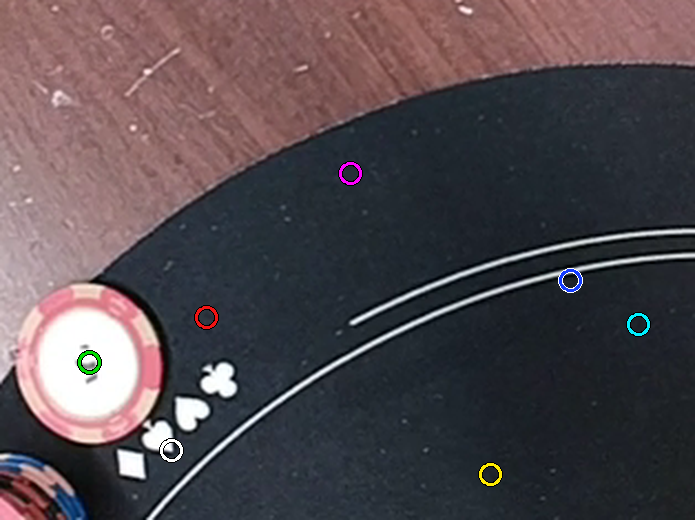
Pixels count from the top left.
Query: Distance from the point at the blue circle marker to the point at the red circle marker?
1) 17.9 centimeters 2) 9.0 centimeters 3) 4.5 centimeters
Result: 2) 9.0 centimeters
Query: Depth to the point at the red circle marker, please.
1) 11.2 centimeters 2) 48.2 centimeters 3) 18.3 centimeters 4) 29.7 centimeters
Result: 3) 18.3 centimeters
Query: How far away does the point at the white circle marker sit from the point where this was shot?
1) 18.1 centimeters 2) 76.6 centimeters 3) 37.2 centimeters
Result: 1) 18.1 centimeters
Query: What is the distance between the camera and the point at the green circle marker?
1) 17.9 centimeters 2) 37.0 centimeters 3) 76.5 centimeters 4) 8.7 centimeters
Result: 1) 17.9 centimeters
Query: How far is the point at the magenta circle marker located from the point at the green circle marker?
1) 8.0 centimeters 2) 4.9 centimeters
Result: 1) 8.0 centimeters
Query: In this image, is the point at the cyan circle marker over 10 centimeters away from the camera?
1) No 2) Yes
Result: 2) Yes
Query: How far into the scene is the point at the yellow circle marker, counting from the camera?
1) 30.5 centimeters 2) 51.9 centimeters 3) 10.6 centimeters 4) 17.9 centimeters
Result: 4) 17.9 centimeters
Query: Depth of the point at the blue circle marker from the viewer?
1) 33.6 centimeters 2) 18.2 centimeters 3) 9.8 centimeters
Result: 2) 18.2 centimeters
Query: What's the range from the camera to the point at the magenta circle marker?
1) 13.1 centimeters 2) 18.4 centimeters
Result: 2) 18.4 centimeters
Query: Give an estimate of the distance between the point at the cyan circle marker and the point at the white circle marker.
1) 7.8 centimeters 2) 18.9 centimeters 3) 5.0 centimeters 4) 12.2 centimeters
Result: 4) 12.2 centimeters
